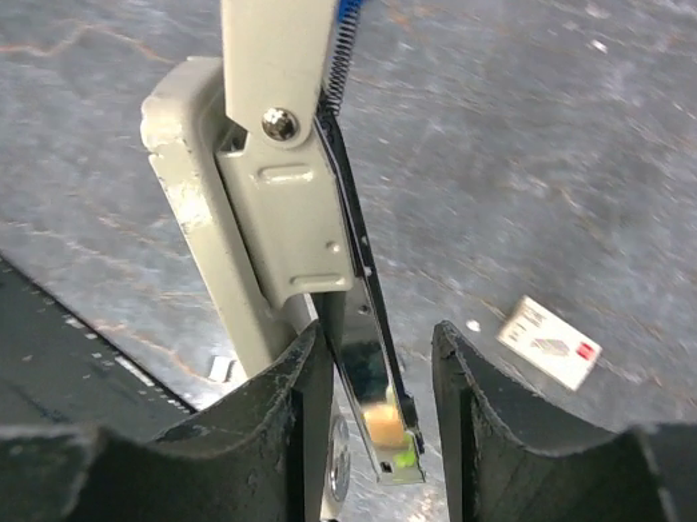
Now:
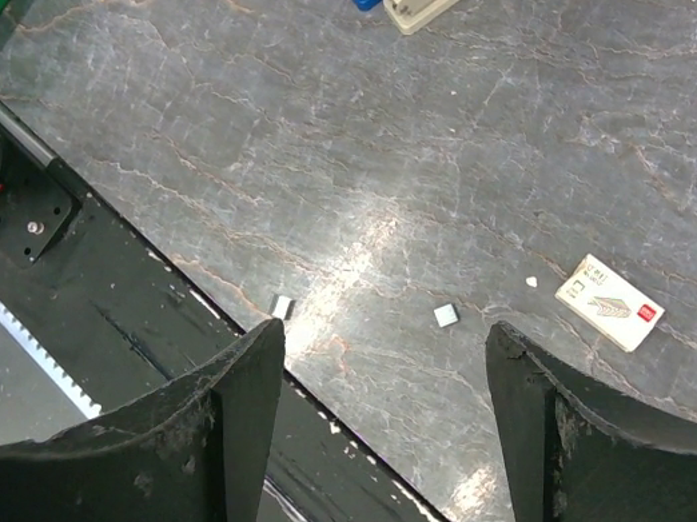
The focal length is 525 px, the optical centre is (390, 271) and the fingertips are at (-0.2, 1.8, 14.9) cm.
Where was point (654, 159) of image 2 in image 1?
[580, 201]
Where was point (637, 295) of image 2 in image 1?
[575, 334]
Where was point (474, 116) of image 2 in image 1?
[406, 164]
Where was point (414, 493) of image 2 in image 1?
out of view
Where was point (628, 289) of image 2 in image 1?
[565, 328]
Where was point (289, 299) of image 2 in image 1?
[228, 360]
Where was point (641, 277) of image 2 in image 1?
[577, 315]
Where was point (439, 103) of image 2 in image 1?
[371, 152]
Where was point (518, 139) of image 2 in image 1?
[451, 185]
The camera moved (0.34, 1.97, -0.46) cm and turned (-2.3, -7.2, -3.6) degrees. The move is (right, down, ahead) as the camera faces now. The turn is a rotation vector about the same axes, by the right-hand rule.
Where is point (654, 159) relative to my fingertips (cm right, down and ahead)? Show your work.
Match in image 1: (580, 201)
Lens distortion: small
Without the rotation = (580, 201) rotated by (2.3, 7.2, 3.6) degrees = (665, 190)
Shift in y = 190 − 159 = 31 px
Pixels from centre = 190 − 271 = -81 px
Depth = (focal length × move down − pixels from centre × move ahead) ÷ shift = (525 × 1.97 − (-81) × (-0.46)) ÷ 31 = (1034.25 − 37.26) ÷ 31 = 996.99 ÷ 31 = 32.2 cm
Right of the camera ≈ 16.4 cm
Down from the camera ≈ -6.9 cm
From the fingertips = (right, down, depth) − fingertips = (16.4, -6.9, 32.2) − (-0.2, 1.8, 14.9) = (16.6, -8.7, 17.3) cm
Between the fingers? no
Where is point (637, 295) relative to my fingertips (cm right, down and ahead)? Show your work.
Match in image 1: (575, 334)
Lens distortion: small
Without the rotation = (575, 334) rotated by (2.3, 7.2, 3.6) degrees = (648, 330)
Shift in y = 330 − 295 = 35 px
Pixels from centre = 330 − 271 = 59 px
Depth = (focal length × move down − pixels from centre × move ahead) ÷ shift = (525 × 1.97 − 59 × (-0.46)) ÷ 35 = (1034.25 − (-27.14)) ÷ 35 = 1061.39 ÷ 35 = 30.3 cm
Right of the camera = (x − centre x) × depth ÷ focal length = (637 − 390) × 30.3 ÷ 525 = 14.3 cm
Down from the camera = (y − centre y) × depth ÷ focal length = (295 − 271) × 30.3 ÷ 525 = 1.4 cm
From the fingertips = (right, down, depth) − fingertips = (14.3, 1.4, 30.3) − (-0.2, 1.8, 14.9) = (14.5, -0.4, 15.4) cm
Between the fingers? no
